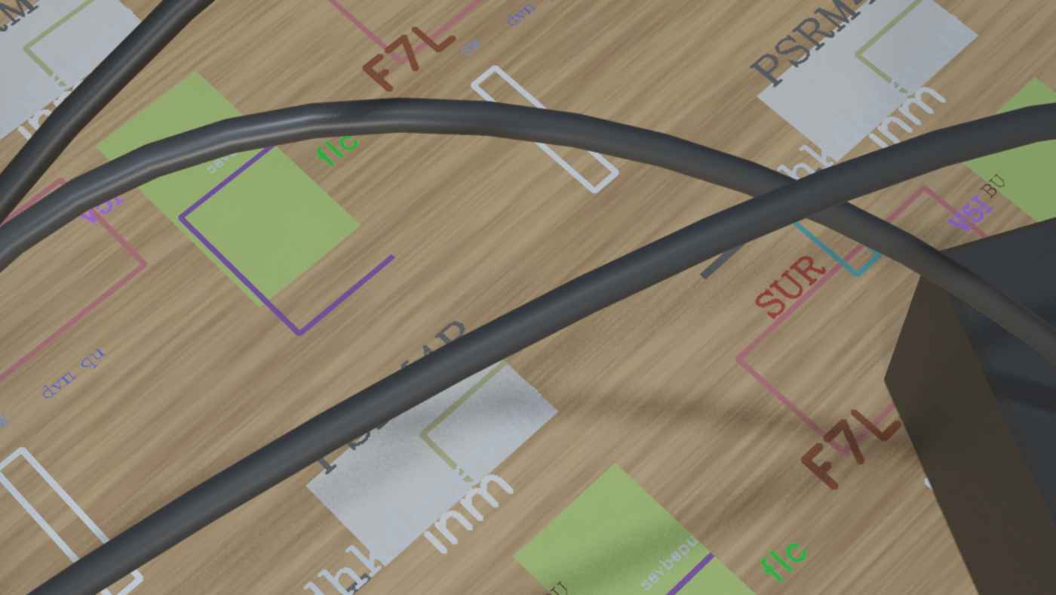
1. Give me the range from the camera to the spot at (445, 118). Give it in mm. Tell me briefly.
350 mm.
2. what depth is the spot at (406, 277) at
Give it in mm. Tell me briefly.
About 564 mm.
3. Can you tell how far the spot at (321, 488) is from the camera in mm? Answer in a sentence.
Its depth is about 534 mm.
